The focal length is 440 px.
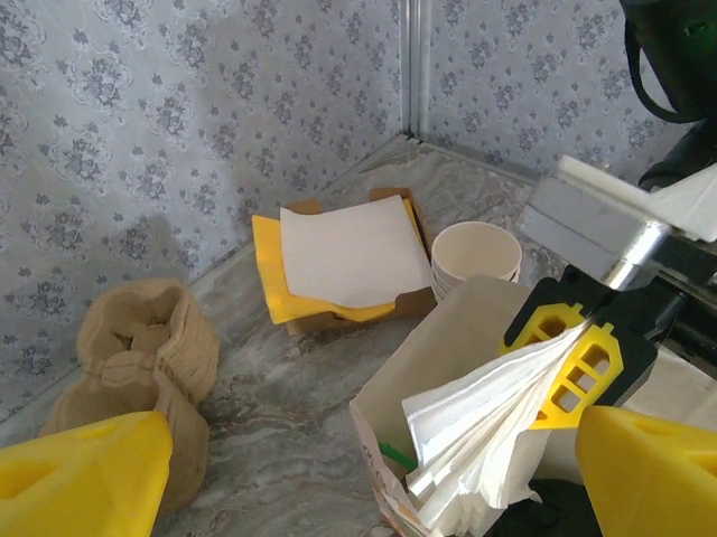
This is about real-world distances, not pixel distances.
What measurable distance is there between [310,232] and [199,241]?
17.0 centimetres

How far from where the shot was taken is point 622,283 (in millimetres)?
135

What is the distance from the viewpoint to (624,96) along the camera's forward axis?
26.11 inches

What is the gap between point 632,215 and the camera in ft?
0.422

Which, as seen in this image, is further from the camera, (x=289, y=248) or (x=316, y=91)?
(x=316, y=91)

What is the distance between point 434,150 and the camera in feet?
2.819

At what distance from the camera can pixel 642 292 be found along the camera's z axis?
17.4cm

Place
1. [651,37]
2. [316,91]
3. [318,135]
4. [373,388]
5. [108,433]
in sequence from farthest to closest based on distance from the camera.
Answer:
[318,135], [316,91], [373,388], [651,37], [108,433]

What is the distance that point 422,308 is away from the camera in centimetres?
56.9

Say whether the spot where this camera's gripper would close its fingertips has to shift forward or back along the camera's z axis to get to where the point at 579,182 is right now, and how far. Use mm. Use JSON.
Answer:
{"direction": "forward", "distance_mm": 46}

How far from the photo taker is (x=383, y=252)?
61.1 centimetres

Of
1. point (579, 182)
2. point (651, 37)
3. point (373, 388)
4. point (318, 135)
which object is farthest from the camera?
point (318, 135)

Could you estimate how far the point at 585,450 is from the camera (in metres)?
0.089

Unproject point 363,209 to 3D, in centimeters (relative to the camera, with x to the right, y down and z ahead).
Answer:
(-0.1, -9.2, 68.5)

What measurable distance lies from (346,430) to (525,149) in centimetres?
62.1

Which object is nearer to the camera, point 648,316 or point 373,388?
point 648,316

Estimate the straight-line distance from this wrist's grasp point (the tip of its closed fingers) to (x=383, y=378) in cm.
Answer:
15.4

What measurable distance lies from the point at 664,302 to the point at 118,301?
0.481 meters

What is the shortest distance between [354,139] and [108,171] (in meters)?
0.452

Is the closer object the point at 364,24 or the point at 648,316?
the point at 648,316

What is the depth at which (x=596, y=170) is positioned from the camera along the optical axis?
0.137m

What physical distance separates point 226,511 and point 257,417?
0.100m

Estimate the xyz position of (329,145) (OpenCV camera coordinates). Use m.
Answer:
(-0.062, -0.224, 0.798)

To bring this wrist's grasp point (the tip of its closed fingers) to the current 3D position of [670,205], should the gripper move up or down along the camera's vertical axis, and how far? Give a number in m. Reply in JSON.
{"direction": "up", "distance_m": 0.053}

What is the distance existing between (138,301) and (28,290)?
147mm

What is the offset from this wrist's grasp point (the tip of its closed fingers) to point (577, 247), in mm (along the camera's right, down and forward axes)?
(67, -42, 48)

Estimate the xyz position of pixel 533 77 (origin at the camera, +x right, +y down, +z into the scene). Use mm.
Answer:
(286, -323, 735)
